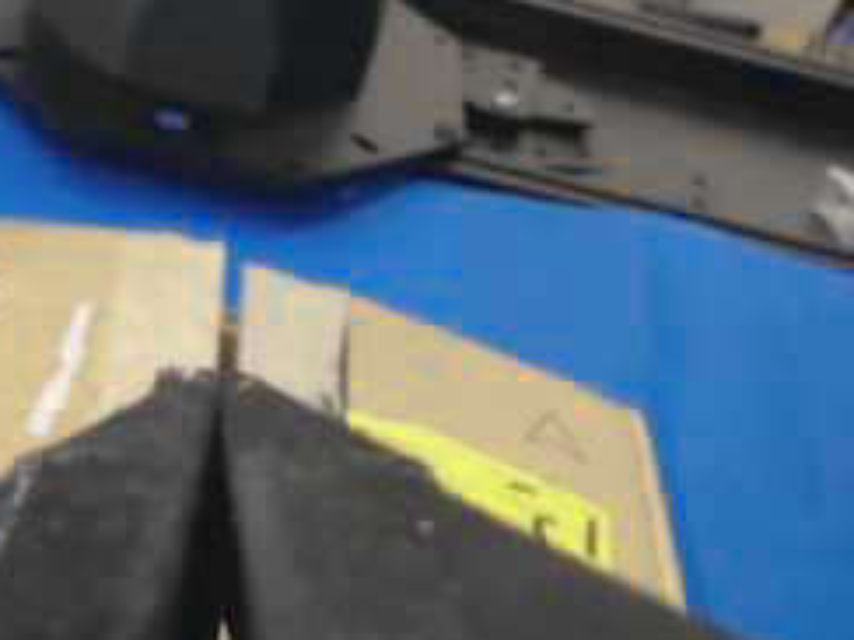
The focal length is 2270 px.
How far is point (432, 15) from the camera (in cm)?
99.6
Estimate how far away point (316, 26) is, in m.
0.806
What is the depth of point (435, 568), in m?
0.116
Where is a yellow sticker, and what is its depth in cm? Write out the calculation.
Position in the image: (582, 519)
Edges: (351, 415), (611, 544)
Span in pixels = sqrt((611 - 351)^2 + (544 - 415)^2) = 290 px
True span ≈ 6.2 cm
Distance from the camera = focal length * true span / span in pixels = 2270 * 6.2 / 290 = 48.5 cm
